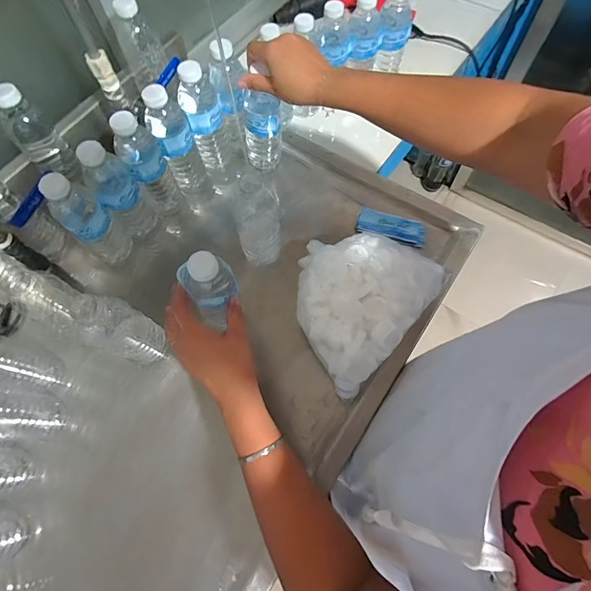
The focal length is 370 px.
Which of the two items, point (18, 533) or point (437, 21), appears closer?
point (18, 533)

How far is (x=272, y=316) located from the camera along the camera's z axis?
559 mm

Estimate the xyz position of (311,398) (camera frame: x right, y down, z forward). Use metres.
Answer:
(0.021, 0.141, 0.507)

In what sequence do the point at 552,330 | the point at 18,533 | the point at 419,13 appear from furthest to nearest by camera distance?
the point at 419,13
the point at 18,533
the point at 552,330

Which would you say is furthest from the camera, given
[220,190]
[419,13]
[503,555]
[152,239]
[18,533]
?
[419,13]

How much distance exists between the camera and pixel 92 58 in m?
0.47

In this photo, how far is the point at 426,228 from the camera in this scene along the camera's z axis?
583 millimetres

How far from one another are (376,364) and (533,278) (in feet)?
4.61

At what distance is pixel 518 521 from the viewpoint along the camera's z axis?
7.66 inches

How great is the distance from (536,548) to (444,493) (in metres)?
0.06

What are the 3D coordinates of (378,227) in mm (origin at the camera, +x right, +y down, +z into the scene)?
(132, -107, 587)

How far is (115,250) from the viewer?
0.56 metres

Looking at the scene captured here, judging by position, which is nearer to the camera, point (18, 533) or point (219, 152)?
point (18, 533)

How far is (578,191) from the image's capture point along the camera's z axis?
0.954ft

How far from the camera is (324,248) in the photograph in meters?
0.47

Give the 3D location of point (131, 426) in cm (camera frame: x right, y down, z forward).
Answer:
(-24.8, 19.7, 56.0)

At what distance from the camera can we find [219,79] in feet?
1.80

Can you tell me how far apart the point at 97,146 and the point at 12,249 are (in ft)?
0.67

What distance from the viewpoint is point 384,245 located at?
1.521 ft

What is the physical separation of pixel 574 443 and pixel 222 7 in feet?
3.73

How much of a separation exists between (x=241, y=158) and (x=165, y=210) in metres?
0.16

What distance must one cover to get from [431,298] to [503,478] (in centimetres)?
30.6

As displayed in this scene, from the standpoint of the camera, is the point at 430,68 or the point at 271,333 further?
the point at 430,68
